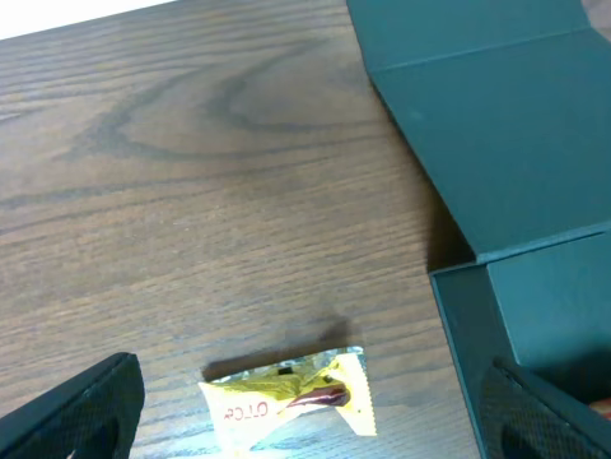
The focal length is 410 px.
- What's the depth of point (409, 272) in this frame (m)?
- Estimated at 0.307 m.
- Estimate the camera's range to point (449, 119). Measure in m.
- About 0.292 m from the camera.
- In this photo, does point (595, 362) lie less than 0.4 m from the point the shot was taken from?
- yes
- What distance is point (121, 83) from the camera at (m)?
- Around 0.320 m.
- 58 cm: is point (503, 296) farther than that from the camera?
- no
